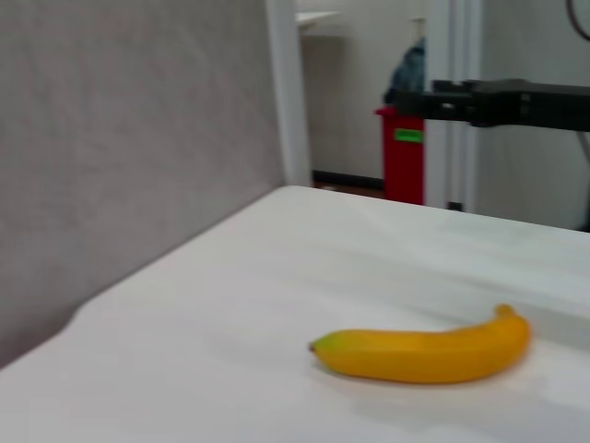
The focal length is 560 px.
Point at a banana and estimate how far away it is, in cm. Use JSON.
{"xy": [466, 354], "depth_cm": 45.8}
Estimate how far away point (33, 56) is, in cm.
50.5
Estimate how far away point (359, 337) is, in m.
0.471
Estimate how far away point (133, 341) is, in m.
0.541
